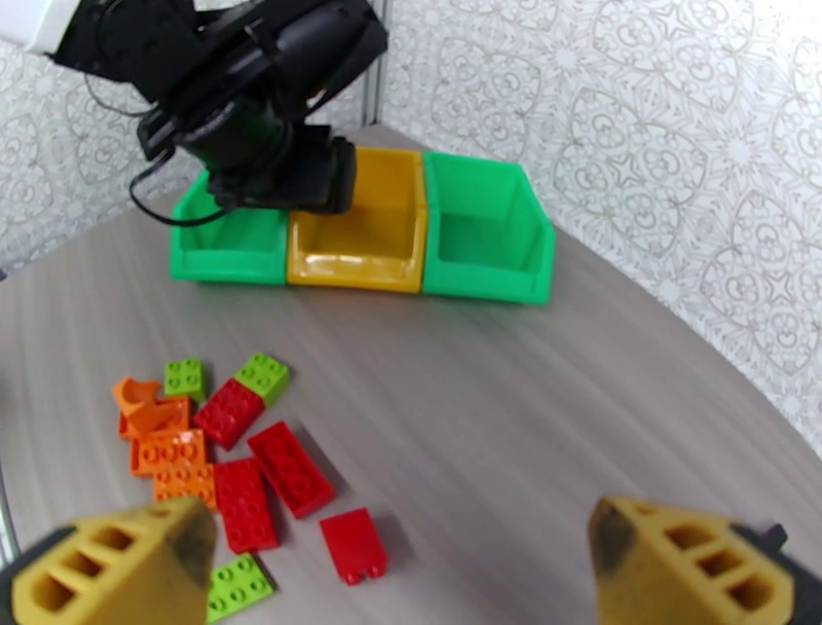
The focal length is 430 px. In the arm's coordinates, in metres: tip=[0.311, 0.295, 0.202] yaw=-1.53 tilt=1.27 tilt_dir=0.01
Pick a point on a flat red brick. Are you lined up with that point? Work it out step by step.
Flat red brick: pixel (351, 545)
Where the gripper would land if lowered vertically: (386, 607)
Gap right in the image ≈ -0.023 m
Gap up in the image ≈ 0.037 m
Image right, in the arm's axes = (cos(yaw), sin(yaw)) = (cos(-1.53), sin(-1.53)) = (0.041, -0.999)
Image up, in the arm's axes = (-sin(yaw), cos(yaw)) = (0.999, 0.041)
Move = gap right * image right + gap up * image up = -0.023 * (0.041, -0.999) + 0.037 * (0.999, 0.041) = (0.036, 0.024) m
Goal = tip + move = (0.311, 0.295) + (0.036, 0.024) = (0.347, 0.319) m
Distance to move = sqrt(0.036^2 + 0.024^2) = 0.043 m
Lined up (within 0.02 m)? 0.043 >= 0.02, so no
